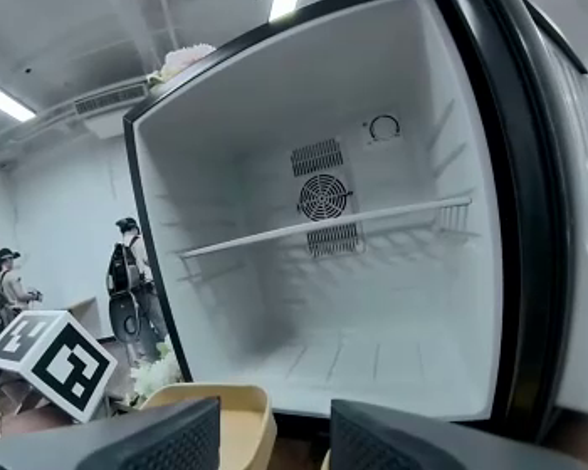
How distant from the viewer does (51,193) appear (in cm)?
287.0

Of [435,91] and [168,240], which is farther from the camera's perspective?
[168,240]

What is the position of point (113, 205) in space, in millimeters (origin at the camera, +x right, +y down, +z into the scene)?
(-2547, -496, 3156)

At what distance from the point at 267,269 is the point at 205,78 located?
345 mm

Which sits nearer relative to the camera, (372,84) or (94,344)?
(94,344)

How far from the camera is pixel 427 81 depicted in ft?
0.839

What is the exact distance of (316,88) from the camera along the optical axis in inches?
13.22

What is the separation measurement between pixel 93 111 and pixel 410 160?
11.822ft

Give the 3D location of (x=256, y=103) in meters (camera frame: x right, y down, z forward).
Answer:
(-0.051, -0.187, 0.344)

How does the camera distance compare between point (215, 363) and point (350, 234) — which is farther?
point (350, 234)

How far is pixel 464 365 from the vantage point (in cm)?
26.0

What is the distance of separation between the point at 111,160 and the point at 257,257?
3.875 m

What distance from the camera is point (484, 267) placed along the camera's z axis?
201 mm

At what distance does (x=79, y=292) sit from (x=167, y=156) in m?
3.970

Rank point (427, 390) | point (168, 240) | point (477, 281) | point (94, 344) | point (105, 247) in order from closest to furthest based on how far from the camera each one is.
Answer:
1. point (94, 344)
2. point (477, 281)
3. point (427, 390)
4. point (168, 240)
5. point (105, 247)

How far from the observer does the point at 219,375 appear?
0.357 meters

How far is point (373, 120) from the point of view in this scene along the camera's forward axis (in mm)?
407

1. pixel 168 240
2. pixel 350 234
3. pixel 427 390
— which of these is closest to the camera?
pixel 427 390

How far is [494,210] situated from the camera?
0.604 ft

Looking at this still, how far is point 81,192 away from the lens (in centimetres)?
302.9

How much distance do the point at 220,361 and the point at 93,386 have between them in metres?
0.247

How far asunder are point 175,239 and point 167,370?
0.777 feet

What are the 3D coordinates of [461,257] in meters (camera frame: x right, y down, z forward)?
(0.197, 0.021, 0.270)
